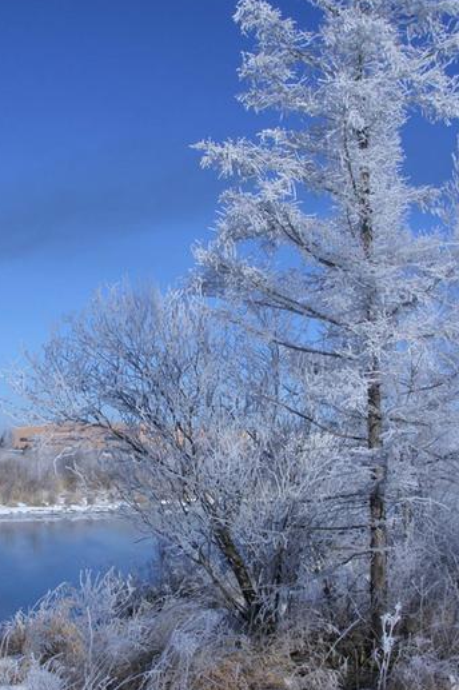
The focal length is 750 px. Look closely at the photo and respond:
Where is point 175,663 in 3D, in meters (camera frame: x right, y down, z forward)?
(-0.42, 2.50, 5.70)

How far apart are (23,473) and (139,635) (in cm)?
2802

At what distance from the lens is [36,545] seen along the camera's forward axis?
20.4 meters

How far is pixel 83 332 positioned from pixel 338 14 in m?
3.52

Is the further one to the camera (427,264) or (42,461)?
(42,461)

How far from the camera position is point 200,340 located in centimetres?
714

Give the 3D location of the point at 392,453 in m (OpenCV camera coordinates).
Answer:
(1.35, 0.90, 6.25)

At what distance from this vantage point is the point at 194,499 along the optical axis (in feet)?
22.4

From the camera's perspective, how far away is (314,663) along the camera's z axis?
6.05 m

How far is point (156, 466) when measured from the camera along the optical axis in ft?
22.6

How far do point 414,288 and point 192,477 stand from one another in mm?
2502

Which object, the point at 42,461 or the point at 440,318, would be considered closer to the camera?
the point at 440,318

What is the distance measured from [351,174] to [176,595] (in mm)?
4536

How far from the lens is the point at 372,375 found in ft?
19.9

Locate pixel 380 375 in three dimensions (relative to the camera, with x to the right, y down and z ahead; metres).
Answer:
(1.19, 0.25, 5.99)

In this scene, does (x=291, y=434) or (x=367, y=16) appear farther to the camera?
(x=291, y=434)

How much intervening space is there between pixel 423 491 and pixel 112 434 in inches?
150

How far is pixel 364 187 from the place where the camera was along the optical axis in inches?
246

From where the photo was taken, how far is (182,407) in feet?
23.0

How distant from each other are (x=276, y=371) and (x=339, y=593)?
249cm

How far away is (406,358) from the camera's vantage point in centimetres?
598
